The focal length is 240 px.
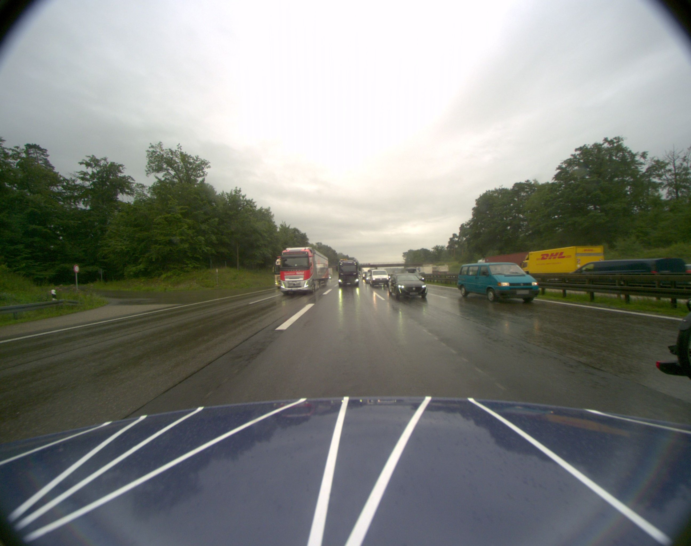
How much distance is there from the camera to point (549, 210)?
157 feet

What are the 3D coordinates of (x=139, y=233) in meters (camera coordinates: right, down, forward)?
(-27.36, -5.61, 32.08)

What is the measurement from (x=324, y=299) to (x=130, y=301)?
49.0ft

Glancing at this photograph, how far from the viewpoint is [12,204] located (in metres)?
12.6

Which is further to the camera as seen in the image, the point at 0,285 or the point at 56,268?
the point at 56,268

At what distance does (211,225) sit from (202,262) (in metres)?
5.70

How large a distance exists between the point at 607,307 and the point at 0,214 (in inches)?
1140

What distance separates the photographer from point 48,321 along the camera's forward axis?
1145 cm

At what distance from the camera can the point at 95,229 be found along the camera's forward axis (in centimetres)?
4575

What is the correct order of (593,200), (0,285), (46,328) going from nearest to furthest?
(46,328) → (0,285) → (593,200)

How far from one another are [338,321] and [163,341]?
5.02m

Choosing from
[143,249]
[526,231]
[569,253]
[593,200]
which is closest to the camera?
[569,253]

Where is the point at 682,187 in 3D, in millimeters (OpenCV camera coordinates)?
(94939, -24809, 68682)

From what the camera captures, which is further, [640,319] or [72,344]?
[72,344]

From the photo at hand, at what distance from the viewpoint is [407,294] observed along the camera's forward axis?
13.8m

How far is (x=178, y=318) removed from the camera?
10404 mm

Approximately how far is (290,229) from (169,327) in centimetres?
6258

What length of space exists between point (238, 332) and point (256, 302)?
8506 millimetres

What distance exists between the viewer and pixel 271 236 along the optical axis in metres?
51.9

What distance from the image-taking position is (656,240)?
3596 cm

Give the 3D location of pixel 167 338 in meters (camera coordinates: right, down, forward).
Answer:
(-5.08, 1.79, 6.87)

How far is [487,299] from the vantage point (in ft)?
38.2

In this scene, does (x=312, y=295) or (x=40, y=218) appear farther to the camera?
(x=40, y=218)
